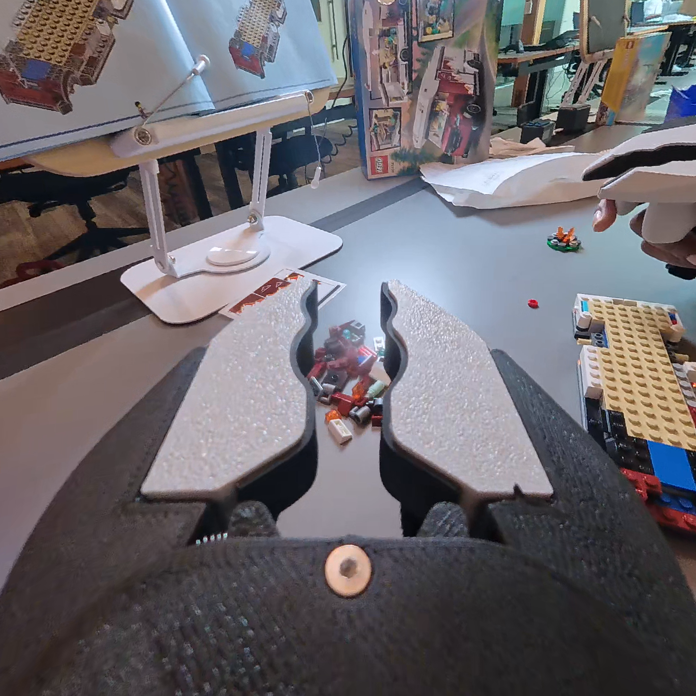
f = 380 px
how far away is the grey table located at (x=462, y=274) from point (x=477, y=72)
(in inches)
16.2
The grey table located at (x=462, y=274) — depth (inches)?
15.0
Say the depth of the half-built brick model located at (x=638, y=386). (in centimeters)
22.9
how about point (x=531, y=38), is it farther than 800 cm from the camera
No
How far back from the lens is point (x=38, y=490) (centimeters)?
23.7
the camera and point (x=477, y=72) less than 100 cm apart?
Yes
